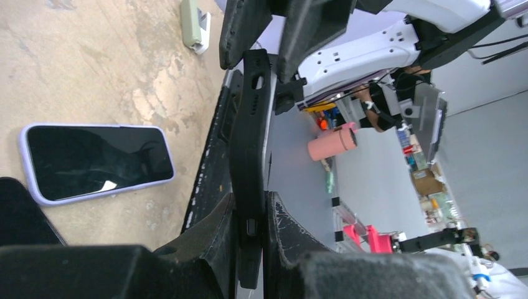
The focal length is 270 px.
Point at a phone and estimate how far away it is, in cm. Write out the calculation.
Pixel: (88, 161)
Edge pixels: (24, 169), (165, 140)
Span in the image = sqrt((165 - 24)^2 + (169 - 140)^2) = 144 px
Actual span ≈ 14.8 cm
Distance from the camera = focal length * actual span / span in the image = 270 * 14.8 / 144 = 27.8 cm
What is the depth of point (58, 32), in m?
0.287
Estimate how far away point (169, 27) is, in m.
0.450
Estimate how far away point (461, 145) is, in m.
2.861
